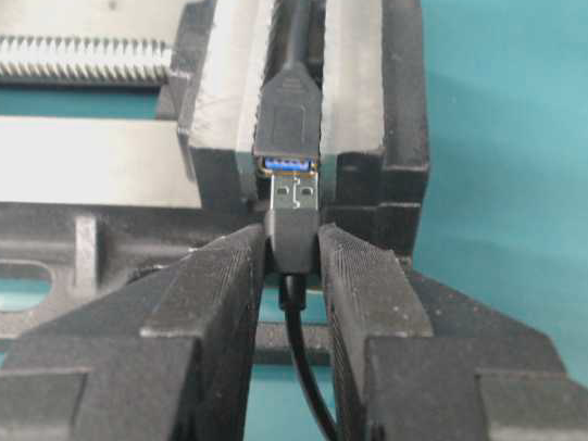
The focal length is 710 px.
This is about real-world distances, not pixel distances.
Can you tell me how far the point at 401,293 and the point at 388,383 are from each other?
28 mm

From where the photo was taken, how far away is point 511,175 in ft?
0.85

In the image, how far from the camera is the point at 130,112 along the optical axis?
271 mm

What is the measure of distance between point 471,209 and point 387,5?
0.07 meters

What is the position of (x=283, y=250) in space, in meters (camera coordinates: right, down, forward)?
(-0.003, 0.007, 0.166)

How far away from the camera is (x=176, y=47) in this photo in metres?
0.22

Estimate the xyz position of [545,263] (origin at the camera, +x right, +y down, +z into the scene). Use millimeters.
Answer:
(82, 14, 231)

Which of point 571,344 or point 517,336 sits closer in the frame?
point 517,336

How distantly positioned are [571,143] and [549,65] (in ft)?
0.16

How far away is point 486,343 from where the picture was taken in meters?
0.09

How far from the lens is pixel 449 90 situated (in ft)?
0.96

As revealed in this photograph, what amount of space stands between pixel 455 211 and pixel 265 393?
95 millimetres

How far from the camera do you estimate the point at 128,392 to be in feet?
0.25

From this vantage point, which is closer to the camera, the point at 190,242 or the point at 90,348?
the point at 90,348

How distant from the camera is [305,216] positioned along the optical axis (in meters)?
0.17

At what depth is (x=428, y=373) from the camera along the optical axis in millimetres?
82

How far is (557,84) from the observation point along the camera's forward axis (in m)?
0.29

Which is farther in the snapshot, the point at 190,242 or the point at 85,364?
the point at 190,242

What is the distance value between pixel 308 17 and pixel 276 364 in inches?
4.48

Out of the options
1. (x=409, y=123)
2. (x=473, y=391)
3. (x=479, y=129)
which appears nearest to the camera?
(x=473, y=391)

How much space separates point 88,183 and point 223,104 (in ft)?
0.17

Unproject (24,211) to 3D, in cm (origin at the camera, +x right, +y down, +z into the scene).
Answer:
(-8.2, -0.3, 21.4)

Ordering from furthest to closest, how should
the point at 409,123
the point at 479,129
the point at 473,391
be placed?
the point at 479,129, the point at 409,123, the point at 473,391
